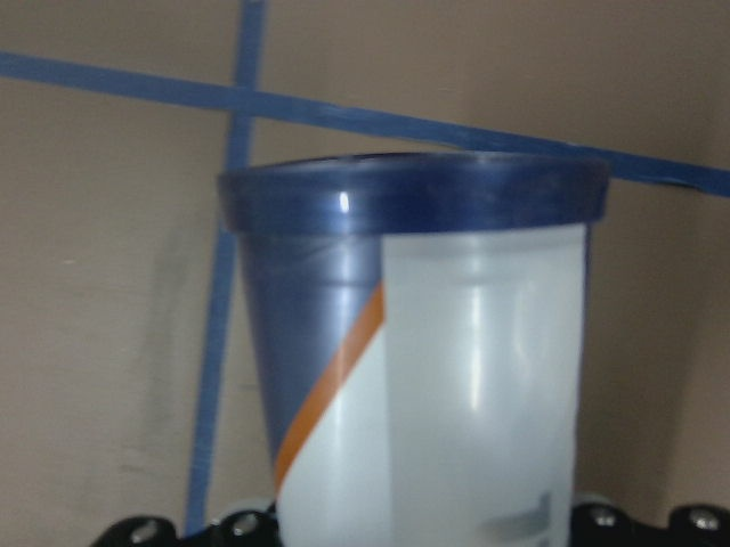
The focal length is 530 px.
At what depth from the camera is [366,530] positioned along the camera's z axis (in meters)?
0.09

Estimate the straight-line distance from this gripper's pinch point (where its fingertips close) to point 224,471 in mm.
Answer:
114

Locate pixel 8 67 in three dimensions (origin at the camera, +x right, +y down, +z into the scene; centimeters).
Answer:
(-14.9, -8.6, 21.8)

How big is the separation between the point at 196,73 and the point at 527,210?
172 millimetres

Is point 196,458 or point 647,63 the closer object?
point 647,63

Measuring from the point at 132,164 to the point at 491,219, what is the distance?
0.18 meters

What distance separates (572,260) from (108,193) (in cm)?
19.6

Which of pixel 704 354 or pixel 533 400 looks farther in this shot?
pixel 704 354

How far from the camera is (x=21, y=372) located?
0.24m

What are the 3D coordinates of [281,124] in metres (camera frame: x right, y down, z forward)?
(-0.034, -0.061, 0.213)

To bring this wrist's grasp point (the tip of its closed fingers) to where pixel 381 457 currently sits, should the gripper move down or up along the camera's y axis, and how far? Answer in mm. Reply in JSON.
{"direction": "up", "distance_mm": 27}

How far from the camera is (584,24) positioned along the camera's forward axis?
197 millimetres

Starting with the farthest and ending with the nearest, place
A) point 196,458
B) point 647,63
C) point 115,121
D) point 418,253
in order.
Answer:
point 196,458 → point 115,121 → point 647,63 → point 418,253

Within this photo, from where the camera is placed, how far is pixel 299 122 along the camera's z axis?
0.21 meters

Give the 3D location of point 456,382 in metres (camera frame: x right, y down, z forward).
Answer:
(0.015, 0.017, 0.086)

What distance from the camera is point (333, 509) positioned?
94 mm

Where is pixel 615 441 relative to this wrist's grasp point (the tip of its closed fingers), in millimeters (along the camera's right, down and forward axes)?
(92, 12, 61)

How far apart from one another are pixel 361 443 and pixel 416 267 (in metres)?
0.03

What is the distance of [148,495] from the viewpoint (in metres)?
0.24

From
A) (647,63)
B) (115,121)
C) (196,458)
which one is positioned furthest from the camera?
(196,458)

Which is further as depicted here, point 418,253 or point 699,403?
point 699,403

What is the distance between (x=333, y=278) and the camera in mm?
87

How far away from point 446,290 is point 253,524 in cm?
6.5

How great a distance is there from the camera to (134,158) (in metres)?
0.22

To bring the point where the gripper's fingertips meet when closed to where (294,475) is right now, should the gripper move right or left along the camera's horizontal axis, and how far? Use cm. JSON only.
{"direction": "left", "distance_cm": 2.6}

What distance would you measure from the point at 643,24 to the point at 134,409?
0.858ft

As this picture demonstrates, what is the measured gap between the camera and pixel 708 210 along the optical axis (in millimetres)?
204
